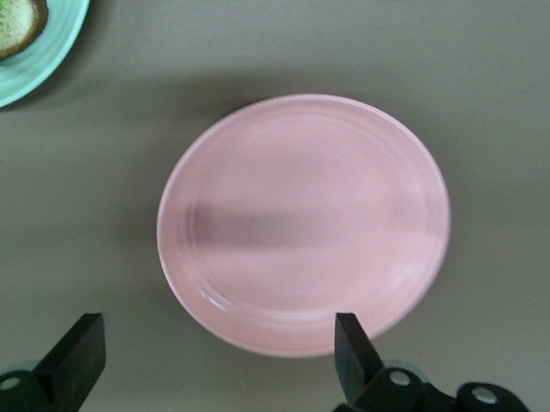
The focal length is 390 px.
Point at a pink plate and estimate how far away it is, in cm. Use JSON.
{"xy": [306, 212], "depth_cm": 28.3}
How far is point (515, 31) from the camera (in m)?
0.25
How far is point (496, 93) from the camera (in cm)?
26.2
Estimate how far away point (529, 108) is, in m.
0.27
